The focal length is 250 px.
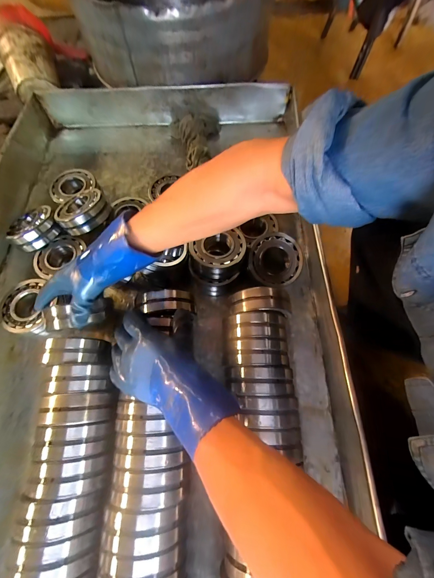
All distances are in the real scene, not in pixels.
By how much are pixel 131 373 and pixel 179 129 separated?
2.450 ft

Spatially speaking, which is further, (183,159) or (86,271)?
(183,159)

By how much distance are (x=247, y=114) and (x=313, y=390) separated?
0.823 metres

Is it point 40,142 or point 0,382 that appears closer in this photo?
point 0,382

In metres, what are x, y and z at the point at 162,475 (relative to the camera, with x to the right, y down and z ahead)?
(-0.074, 0.254, 0.342)

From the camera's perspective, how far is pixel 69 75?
1033 millimetres

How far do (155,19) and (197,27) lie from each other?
12.4cm

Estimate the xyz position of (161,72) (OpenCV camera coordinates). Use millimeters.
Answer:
(-154, -605, 701)

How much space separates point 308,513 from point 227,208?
0.983 ft

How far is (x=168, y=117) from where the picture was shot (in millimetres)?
798

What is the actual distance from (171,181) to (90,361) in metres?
0.485

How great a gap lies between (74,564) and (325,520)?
0.349 meters

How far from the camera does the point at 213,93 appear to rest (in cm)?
75.5

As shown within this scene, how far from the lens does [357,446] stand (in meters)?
0.376

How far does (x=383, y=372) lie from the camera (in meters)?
0.592

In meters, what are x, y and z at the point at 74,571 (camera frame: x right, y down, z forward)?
(-0.181, 0.359, 0.319)

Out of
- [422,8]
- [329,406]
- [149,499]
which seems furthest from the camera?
[422,8]

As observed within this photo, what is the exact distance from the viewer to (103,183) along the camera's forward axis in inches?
28.37

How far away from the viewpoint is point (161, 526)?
324 millimetres

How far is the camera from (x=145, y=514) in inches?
12.71

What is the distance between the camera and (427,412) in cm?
29.9

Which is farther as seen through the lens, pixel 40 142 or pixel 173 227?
pixel 40 142

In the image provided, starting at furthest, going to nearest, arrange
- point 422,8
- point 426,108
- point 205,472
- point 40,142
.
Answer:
point 422,8, point 40,142, point 205,472, point 426,108
